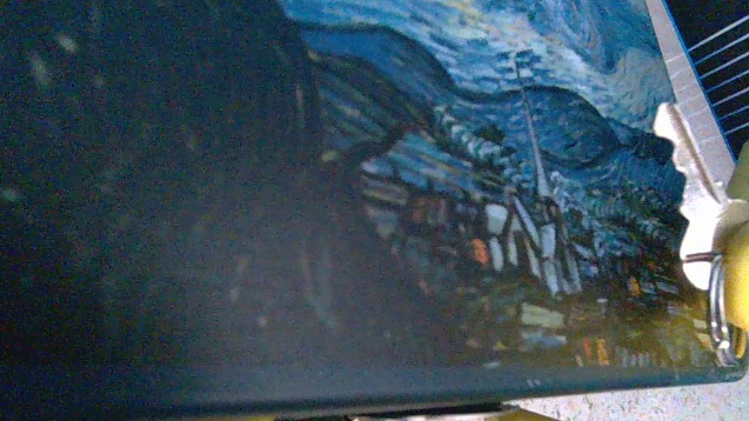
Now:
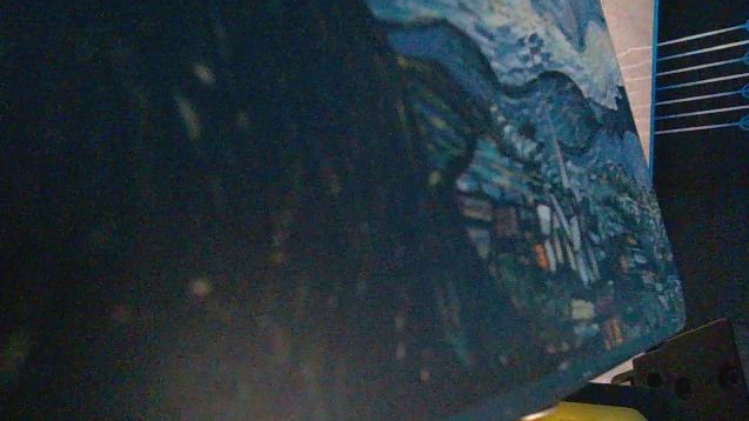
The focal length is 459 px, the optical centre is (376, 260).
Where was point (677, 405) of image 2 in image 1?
out of view
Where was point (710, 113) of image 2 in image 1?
out of view
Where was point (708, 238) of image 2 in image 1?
out of view
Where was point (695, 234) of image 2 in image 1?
out of view
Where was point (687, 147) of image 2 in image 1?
out of view
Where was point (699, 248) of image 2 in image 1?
out of view
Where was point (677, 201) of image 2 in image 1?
out of view
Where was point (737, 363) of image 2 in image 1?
out of view
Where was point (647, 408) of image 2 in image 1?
out of view
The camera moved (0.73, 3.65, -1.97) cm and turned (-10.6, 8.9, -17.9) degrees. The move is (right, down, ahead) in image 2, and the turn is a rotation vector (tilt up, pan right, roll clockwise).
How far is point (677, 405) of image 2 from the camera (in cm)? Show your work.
In image 1: out of view, so can't triangulate
Estimated depth ≈ 12.0 cm
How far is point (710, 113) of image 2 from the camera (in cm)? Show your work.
In image 1: out of view, so can't triangulate
Estimated depth ≈ 55.7 cm
